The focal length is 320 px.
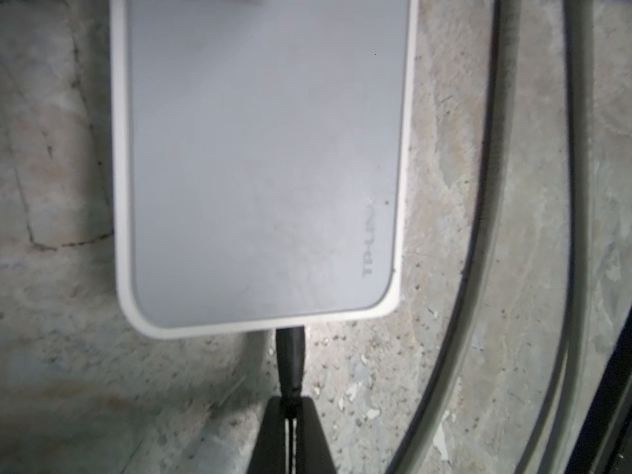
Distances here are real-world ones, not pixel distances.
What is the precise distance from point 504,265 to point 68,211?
153mm

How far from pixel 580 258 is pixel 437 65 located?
10.5 cm

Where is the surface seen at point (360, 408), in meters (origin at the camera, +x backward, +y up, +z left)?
(-0.119, -0.057, -0.015)

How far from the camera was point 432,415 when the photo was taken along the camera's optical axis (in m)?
0.13

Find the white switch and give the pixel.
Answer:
(260, 153)

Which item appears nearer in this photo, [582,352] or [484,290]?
[484,290]

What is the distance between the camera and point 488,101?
0.410 ft

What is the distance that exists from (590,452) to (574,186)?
0.13 metres

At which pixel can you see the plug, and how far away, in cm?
[291,352], 8.7 cm

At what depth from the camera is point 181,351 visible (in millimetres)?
91

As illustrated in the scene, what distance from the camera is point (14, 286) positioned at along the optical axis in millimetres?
73

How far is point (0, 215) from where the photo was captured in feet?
0.23

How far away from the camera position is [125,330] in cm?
8.4

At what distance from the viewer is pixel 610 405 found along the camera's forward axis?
0.18m

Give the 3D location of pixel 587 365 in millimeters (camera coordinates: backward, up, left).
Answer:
(-172, -58, -130)

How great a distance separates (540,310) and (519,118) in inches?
3.06

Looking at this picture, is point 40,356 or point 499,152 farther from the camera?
point 499,152

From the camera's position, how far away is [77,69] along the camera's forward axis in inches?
2.85
